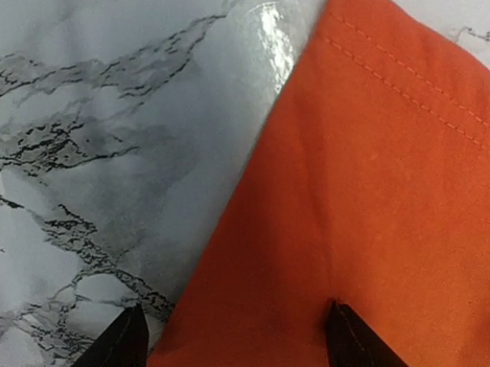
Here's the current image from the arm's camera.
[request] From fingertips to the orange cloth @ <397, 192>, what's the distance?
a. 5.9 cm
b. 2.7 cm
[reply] a.
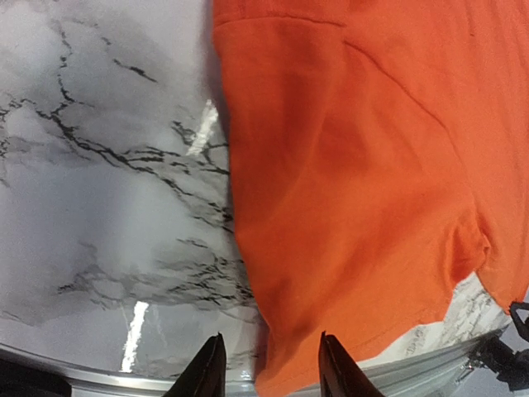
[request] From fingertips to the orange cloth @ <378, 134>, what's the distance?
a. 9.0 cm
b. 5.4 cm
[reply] a.
